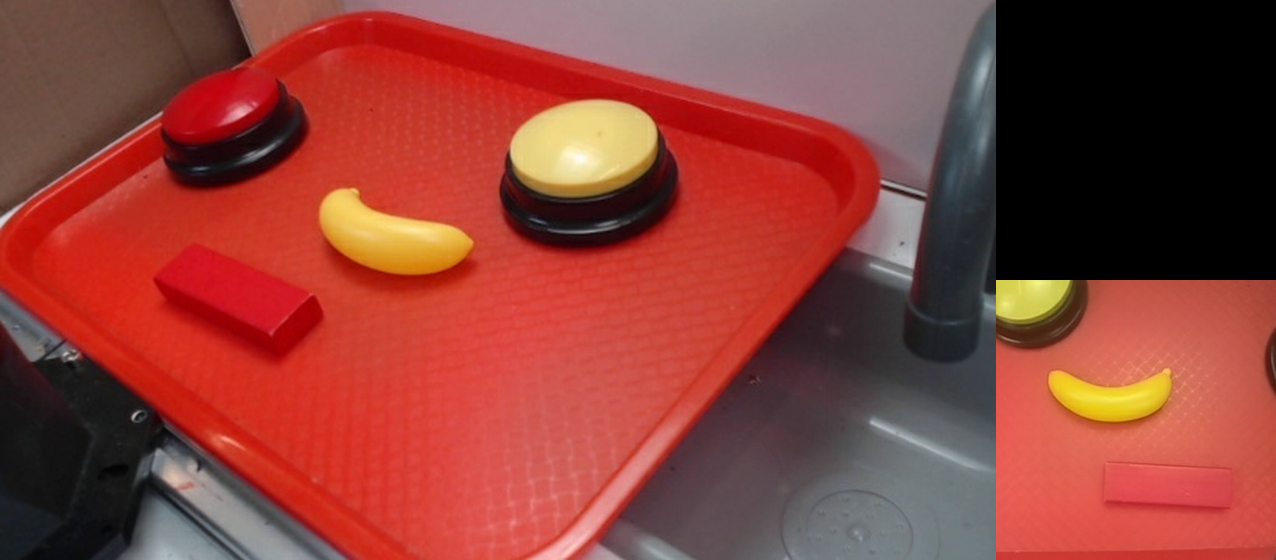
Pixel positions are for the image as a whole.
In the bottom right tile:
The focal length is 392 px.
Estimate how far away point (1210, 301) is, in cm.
30.8
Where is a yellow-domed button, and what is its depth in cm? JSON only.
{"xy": [1026, 282], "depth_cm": 27.4}
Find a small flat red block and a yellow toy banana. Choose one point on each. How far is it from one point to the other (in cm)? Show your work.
Small flat red block: pixel (1167, 487), depth ≈ 28.4 cm
Yellow toy banana: pixel (1112, 396), depth ≈ 28.1 cm
Gap in the image plane ≈ 7.7 cm
Depth gap = 28.4 - 28.1 = 0.3 cm
Total distance = √(gap in the image plane² + depth gap²) = √(7.7² + 0.3²) = 7.7 cm
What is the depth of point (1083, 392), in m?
0.28
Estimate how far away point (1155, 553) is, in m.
0.29
